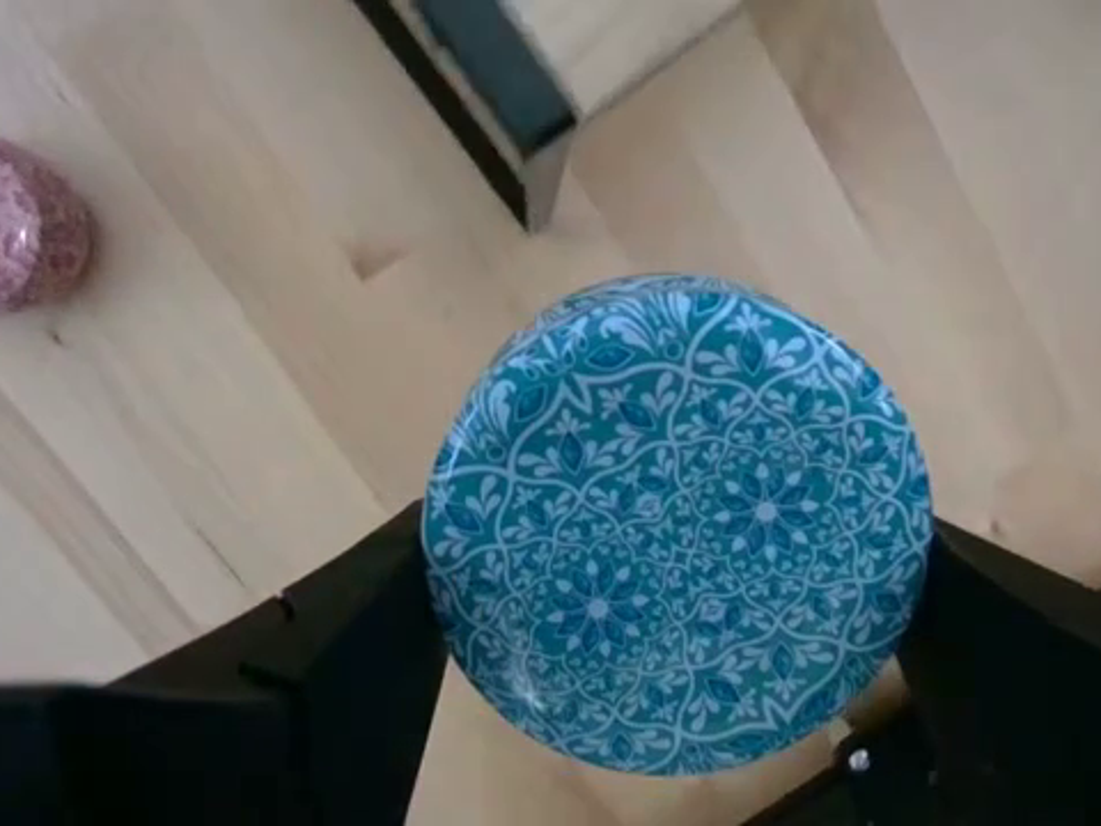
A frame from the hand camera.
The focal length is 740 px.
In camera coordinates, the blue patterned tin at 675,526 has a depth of 0.082 m.
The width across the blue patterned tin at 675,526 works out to 0.057 m.
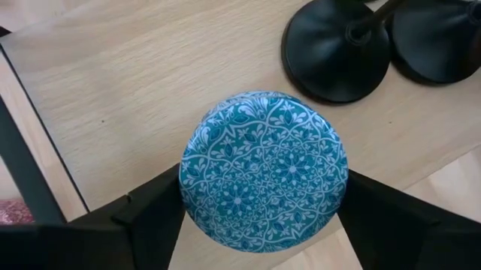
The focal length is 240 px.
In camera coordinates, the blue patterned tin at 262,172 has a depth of 0.081 m.
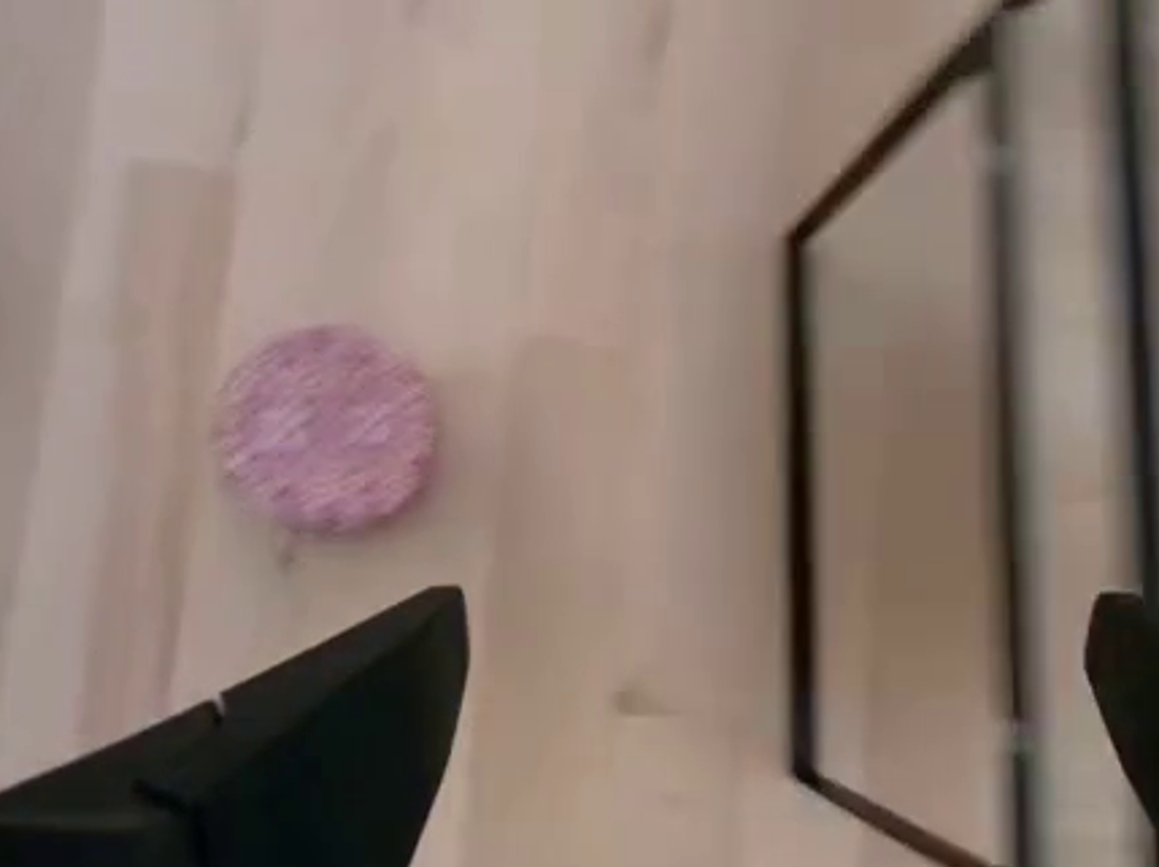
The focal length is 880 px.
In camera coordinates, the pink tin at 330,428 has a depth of 0.254 m.
